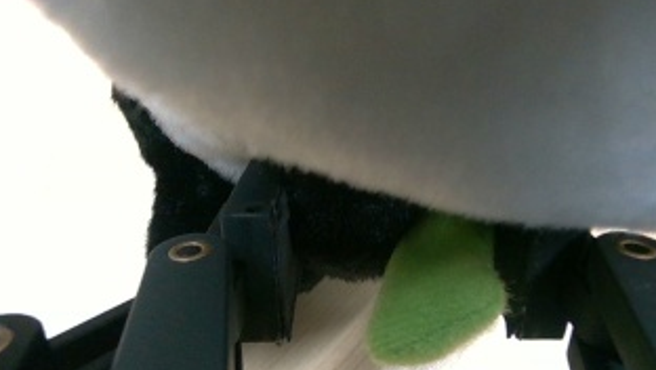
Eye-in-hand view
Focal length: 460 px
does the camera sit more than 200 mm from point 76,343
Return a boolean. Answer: false
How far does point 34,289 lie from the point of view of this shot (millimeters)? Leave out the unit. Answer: 124
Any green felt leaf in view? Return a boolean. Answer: true
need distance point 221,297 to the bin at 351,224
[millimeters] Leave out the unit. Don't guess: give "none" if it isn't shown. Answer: none
